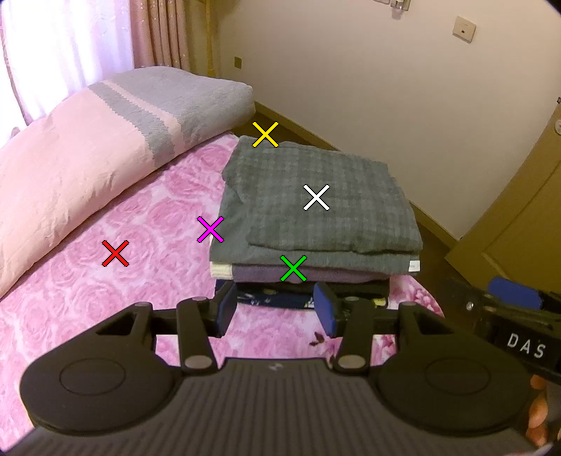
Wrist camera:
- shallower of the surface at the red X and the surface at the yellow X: the surface at the red X
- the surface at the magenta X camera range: 565 mm
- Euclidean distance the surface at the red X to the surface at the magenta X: 233 mm
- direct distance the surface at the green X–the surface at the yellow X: 1537 mm
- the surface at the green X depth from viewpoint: 357 mm
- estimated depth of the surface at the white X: 365 mm
